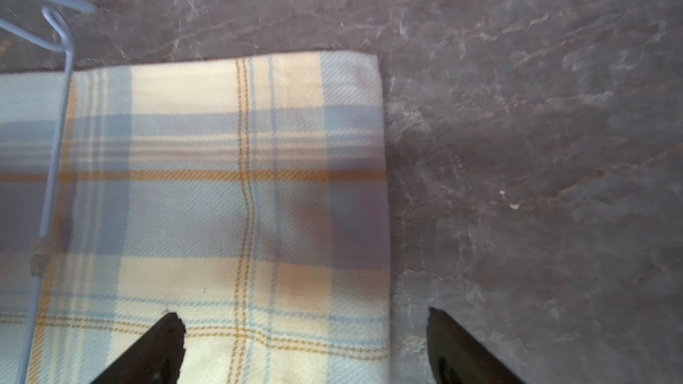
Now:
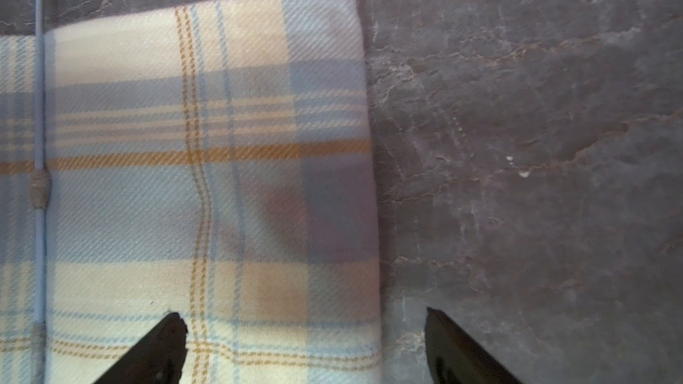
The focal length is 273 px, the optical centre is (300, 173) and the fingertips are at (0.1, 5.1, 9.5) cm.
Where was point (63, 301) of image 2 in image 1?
[128, 288]
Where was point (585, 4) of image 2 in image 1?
[566, 70]
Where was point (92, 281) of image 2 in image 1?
[155, 272]
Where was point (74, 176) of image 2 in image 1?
[144, 186]
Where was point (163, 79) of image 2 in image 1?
[223, 113]
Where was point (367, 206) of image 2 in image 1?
[381, 224]
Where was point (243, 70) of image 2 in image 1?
[287, 109]
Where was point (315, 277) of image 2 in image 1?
[338, 279]
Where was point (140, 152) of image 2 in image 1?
[202, 169]
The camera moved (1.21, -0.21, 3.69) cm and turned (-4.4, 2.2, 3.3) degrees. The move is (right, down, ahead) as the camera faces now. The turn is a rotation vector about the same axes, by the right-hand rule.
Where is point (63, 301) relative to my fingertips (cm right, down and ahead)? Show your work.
In image 1: (128, 288)
Lens distortion: small
With the camera's turn undone = (128, 288) rotated by (4.4, -2.2, -3.3) degrees = (125, 276)
Disparity in x = 125 - 63 = 62 px
Pixels from centre = 125 - 300 = -175 px
Depth = (focal length * move right - pixels from centre * move ahead) / disparity = (273 * 1.21 - (-175) * 3.69) / 62 = (330.33 - (-645.75)) / 62 = 976.08 / 62 = 15.7 cm
Right of the camera ≈ -13.7 cm
Down from the camera ≈ 6.9 cm
From the fingertips = (right, down, depth) - fingertips = (-13.7, 6.9, 15.7) - (0.1, 5.1, 9.5) = (-13.8, 1.8, 6.2) cm
If I closed now, would that point be between the fingertips? no
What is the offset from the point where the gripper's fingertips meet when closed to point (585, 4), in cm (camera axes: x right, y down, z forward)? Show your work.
In image 1: (566, 70)
Lens distortion: small
With the camera's turn undone = (566, 70) rotated by (4.4, -2.2, -3.3) degrees = (548, 34)
Disparity in x = 548 - 585 = -37 px
Pixels from centre = 548 - 300 = 248 px
Depth = (focal length * move right - pixels from centre * move ahead) / disparity = (273 * 1.21 - 248 * 3.69) / (-37) = (330.33 - 915.12) / (-37) = -584.79 / (-37) = 15.8 cm
Right of the camera ≈ 16.5 cm
Down from the camera ≈ -9.2 cm
From the fingertips = (right, down, depth) - fingertips = (16.5, -9.2, 15.8) - (0.1, 5.1, 9.5) = (16.4, -14.3, 6.3) cm
If I closed now, would that point be between the fingertips? no
